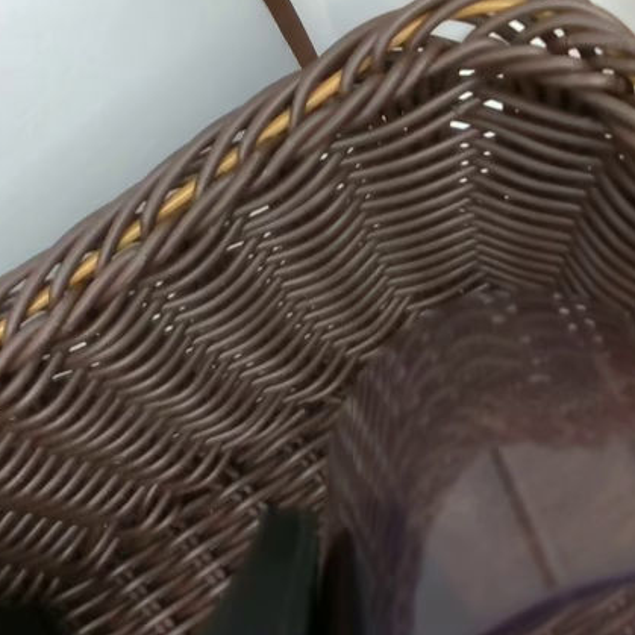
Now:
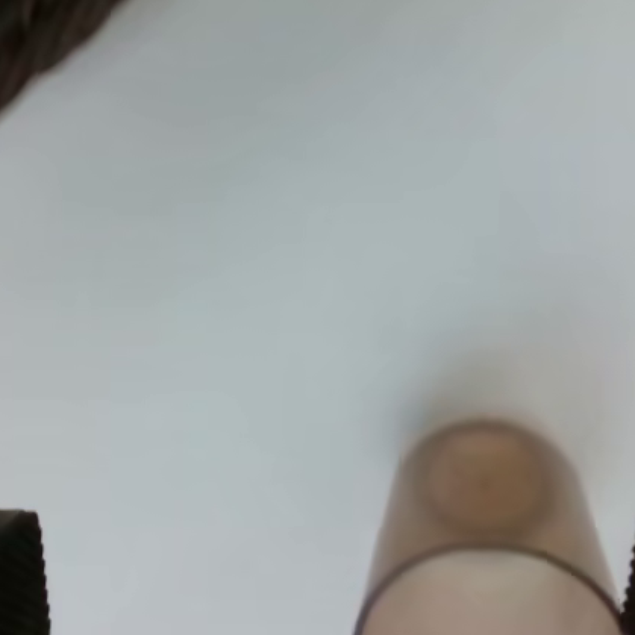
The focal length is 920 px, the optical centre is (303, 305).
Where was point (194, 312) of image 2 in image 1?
out of view
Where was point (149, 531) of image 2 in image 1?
out of view
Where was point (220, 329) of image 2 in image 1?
out of view
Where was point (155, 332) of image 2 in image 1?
out of view
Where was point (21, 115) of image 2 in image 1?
out of view
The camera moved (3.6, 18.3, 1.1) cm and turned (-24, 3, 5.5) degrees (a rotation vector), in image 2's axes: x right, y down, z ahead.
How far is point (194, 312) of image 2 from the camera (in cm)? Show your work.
Same point in image 1: out of view, so can't triangulate
Estimated depth ≈ 32.5 cm
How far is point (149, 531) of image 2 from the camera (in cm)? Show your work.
Same point in image 1: out of view, so can't triangulate
Estimated depth ≈ 35.4 cm
